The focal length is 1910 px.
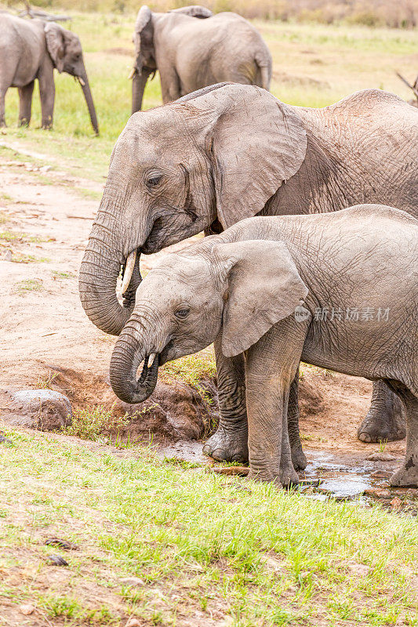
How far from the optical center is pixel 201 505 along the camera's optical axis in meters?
8.16

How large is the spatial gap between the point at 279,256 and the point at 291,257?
0.98ft

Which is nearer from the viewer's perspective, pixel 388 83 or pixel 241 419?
pixel 241 419

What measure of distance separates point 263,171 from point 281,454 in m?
1.61

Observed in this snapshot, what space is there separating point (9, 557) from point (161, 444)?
18.3ft

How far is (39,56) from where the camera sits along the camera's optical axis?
118 ft

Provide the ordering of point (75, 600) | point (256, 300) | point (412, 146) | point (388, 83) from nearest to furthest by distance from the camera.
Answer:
point (75, 600), point (256, 300), point (412, 146), point (388, 83)

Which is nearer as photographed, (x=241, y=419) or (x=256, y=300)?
(x=256, y=300)

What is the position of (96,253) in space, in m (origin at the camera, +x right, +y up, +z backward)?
(-0.61, 0.33, -10.37)

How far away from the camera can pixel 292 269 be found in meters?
9.75

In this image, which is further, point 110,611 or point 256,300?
point 256,300

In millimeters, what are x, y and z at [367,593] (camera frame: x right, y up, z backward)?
(607, -1074, -7328)

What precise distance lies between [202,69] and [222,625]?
23.3m

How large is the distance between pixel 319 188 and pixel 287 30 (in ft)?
224

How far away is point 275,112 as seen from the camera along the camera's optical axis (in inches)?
437

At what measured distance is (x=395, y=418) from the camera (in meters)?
13.1

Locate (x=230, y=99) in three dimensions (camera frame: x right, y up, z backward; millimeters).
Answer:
(126, 1231, -11016)

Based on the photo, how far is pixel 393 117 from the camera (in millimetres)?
11773

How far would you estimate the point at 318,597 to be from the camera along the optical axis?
23.3 ft

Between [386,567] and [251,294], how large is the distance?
2.21 metres

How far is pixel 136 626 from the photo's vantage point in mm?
6074

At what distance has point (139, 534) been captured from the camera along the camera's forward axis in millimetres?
7176

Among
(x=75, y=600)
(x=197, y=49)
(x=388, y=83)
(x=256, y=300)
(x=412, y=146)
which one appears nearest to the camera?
(x=75, y=600)
